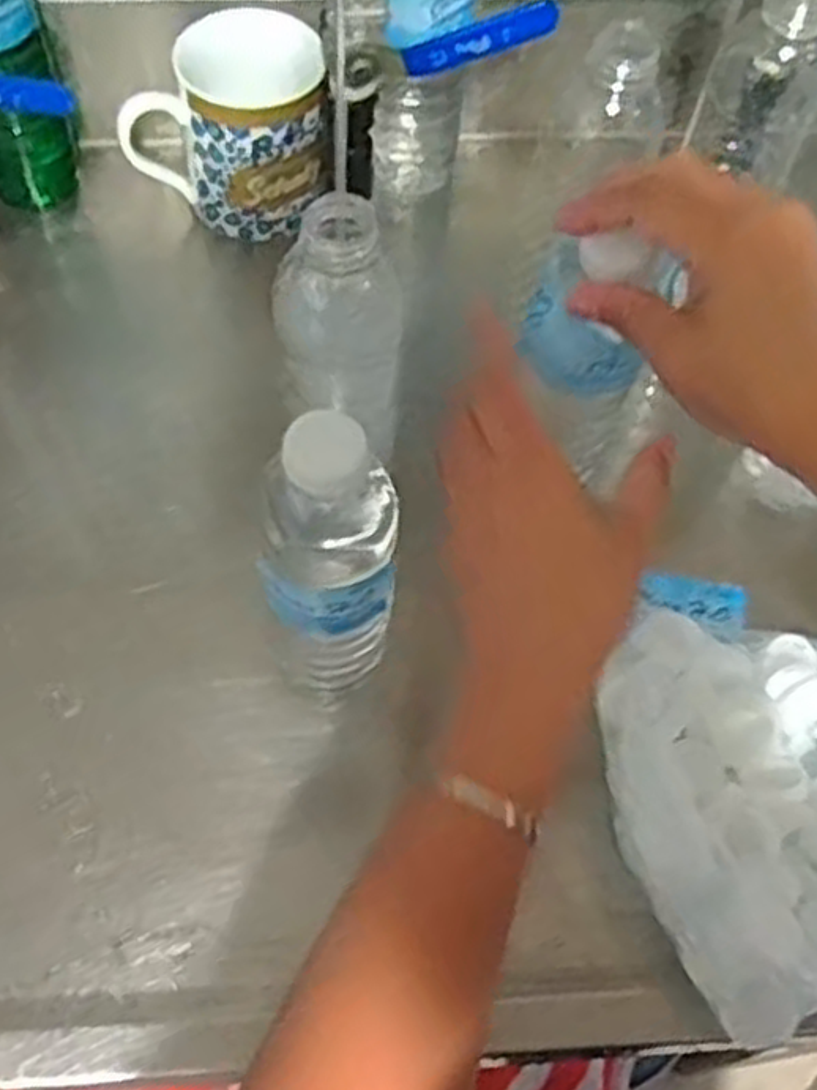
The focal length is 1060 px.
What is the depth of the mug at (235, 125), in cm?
64.4
